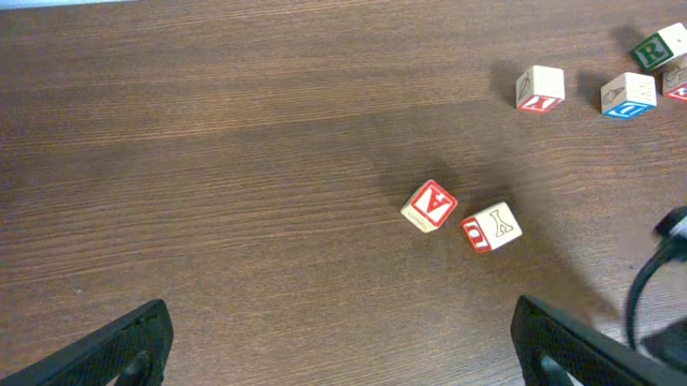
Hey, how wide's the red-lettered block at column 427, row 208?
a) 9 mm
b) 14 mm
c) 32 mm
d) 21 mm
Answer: c) 32 mm
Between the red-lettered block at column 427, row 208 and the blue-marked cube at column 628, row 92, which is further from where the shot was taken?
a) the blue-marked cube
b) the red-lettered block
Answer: a) the blue-marked cube
